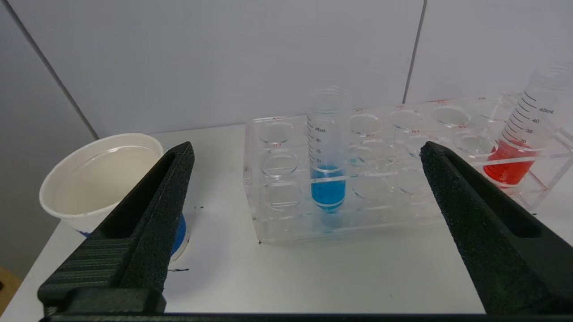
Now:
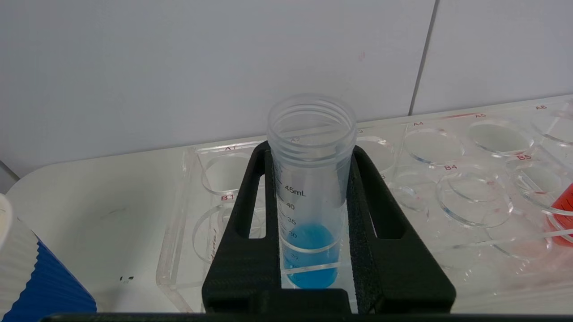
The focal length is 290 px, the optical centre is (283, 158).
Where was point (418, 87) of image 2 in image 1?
[408, 84]
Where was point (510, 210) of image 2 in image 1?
hidden
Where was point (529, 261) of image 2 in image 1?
hidden
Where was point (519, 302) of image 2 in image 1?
hidden
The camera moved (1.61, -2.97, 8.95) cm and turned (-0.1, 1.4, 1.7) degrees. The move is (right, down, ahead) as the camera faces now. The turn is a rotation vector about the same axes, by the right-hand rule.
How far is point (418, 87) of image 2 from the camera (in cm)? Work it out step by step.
Same point in image 1: (408, 84)
Lens distortion: small
Corrected for the turn = (408, 84) rotated by (0.1, -1.4, -1.7) degrees = (398, 81)
Shift in x = 398 - 418 = -20 px
Pixels from centre = 398 - 283 = 115 px
Depth = (focal length × move right - pixels from centre × move ahead) / shift = (290 × 1.61 - 115 × 8.95) / (-20) = (466.9 - 1029.25) / (-20) = -562.35 / (-20) = 28.1 cm
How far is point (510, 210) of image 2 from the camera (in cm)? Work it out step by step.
Same point in image 1: hidden, so can't triangulate
Depth by eye ≈ 20.9 cm
